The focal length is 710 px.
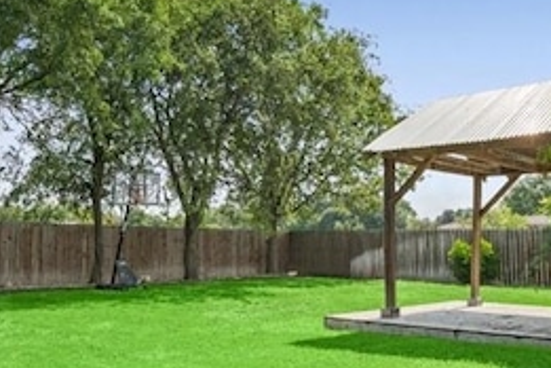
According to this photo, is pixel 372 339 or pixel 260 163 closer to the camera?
pixel 372 339

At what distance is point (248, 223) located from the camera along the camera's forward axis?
25527mm

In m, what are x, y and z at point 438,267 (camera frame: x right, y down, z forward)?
(4.46, 2.34, 19.75)

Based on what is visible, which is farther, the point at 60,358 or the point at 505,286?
the point at 505,286

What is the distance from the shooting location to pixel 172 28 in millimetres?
16719

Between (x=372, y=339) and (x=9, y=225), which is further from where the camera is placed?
(x=9, y=225)

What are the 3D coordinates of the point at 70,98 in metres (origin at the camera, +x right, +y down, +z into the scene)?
(-4.50, -1.83, 15.75)

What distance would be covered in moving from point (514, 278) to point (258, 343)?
38.1ft

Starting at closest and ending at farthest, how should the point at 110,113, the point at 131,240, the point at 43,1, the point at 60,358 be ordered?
the point at 60,358 → the point at 43,1 → the point at 110,113 → the point at 131,240

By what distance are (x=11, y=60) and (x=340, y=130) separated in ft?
33.6

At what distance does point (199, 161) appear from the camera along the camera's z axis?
65.5 ft

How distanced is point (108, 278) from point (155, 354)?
11534 mm

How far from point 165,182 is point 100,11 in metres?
7.18

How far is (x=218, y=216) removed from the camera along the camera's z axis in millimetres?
25478

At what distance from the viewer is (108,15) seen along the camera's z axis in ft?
46.0

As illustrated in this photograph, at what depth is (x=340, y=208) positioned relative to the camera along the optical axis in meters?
24.2

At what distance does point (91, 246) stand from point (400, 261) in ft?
28.3

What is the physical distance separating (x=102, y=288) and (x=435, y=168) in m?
8.96

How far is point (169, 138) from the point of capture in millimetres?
19703

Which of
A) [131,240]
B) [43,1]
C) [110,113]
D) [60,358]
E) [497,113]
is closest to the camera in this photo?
[60,358]

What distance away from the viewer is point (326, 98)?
68.3ft

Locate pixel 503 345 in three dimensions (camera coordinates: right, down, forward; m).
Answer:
(2.48, 1.78, 7.75)

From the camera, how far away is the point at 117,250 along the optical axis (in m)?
18.6
